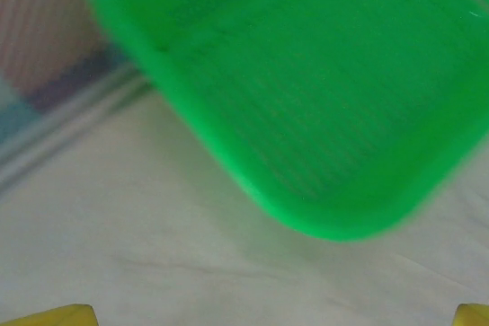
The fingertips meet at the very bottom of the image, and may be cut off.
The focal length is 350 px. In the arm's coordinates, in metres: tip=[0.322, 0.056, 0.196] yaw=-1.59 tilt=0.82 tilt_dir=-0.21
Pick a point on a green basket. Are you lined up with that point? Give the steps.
Green basket: pixel (340, 216)
Where the gripper would land, going straight down: (225, 319)
Error right in the image ≈ 0.054 m
Error up in the image ≈ 0.054 m
Image right, in the arm's axes = (cos(yaw), sin(yaw)) = (cos(-1.59), sin(-1.59)) = (-0.019, -1.000)
Image up, in the arm's axes = (-sin(yaw), cos(yaw)) = (1.000, -0.019)
Move = error right × image right + error up × image up = 0.054 × (-0.019, -1.000) + 0.054 × (1.000, -0.019) = (0.053, -0.055) m
Goal = tip + move = (0.322, 0.056) + (0.053, -0.055) = (0.375, 0.001) m
Distance to move = √(0.053² + (-0.055)²) = 0.076 m
Lined up (within 0.02 m)? 0.076 ≥ 0.02, so no
